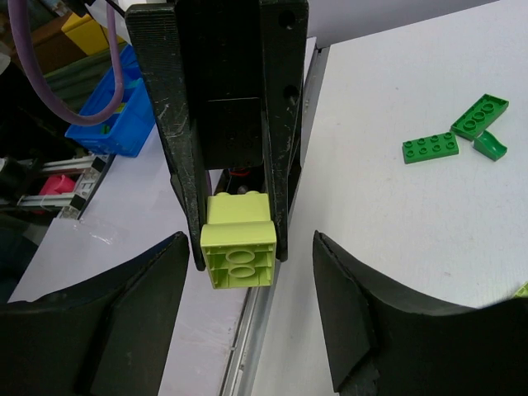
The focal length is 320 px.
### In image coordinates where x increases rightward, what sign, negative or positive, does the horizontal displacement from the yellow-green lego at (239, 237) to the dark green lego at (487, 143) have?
positive

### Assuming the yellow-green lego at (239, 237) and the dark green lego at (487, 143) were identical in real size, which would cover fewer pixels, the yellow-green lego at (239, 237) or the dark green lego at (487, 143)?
the dark green lego

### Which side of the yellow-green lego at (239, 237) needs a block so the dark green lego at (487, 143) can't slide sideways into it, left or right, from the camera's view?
right

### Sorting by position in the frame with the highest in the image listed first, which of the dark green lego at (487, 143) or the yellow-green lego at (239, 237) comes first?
the dark green lego

